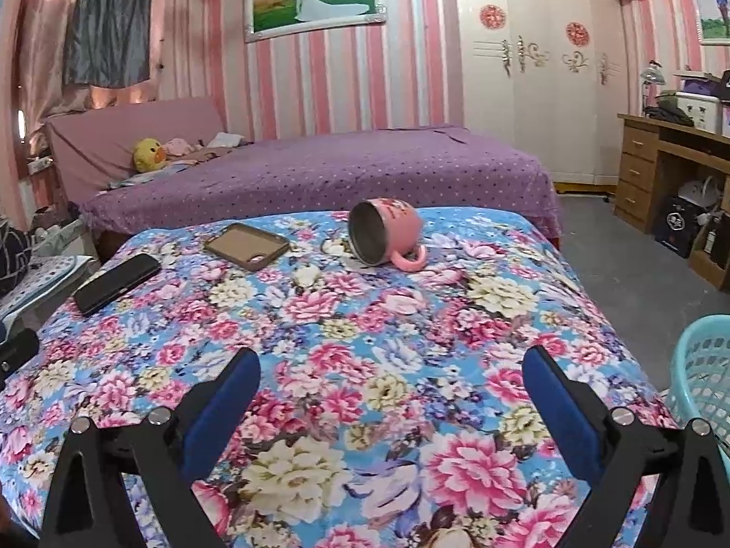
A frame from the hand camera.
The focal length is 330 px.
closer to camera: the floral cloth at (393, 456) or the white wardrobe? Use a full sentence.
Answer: In the depth comparison of the floral cloth at (393, 456) and the white wardrobe, the closer one is the floral cloth.
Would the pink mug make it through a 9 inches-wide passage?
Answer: Yes
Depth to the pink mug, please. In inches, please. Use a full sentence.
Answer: The estimated depth of the pink mug from the camera is 14.2 inches.
